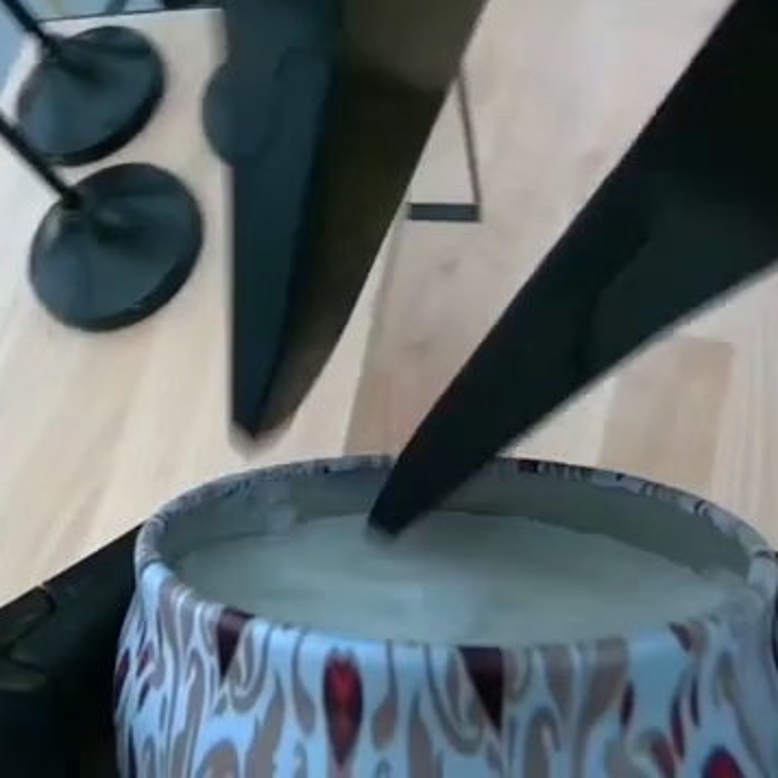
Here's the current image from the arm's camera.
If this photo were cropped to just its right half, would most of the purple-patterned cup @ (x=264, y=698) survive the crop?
no
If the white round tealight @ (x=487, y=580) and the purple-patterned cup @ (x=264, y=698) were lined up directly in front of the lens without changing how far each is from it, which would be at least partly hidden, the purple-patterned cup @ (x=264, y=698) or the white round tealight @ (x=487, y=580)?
the white round tealight
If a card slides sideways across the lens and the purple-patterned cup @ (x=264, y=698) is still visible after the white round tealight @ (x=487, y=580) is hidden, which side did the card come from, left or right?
right
